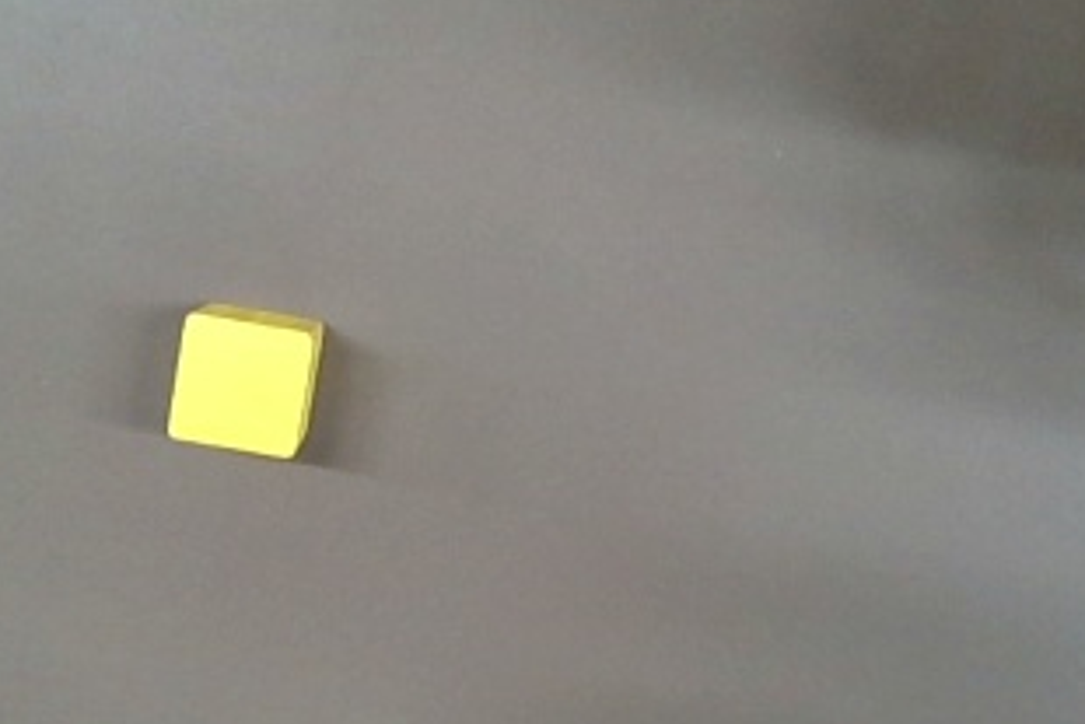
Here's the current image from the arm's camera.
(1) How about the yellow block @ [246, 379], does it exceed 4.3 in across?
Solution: No.
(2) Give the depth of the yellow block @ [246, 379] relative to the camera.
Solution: 20.2 in.
